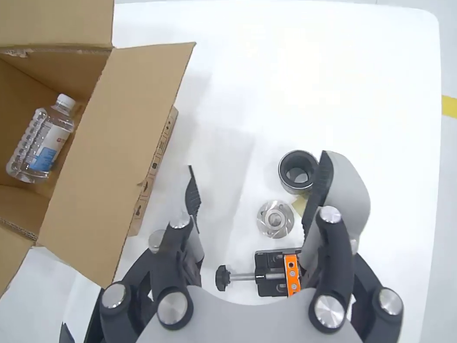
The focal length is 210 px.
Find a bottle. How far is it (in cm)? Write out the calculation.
Pixel: (34, 157)
Edges: (26, 129), (61, 147)
Size in the image = √((61 − 26)² + (147 − 129)²) = 39 px
True size ≈ 6.7 cm
Depth = focal length × true size / size in the image = 210 × 6.7 / 39 = 36.1 cm
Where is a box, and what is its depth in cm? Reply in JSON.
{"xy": [49, 9], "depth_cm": 24.3}
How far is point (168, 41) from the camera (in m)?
0.43
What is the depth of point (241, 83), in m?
0.38
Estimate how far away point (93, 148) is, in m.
0.20
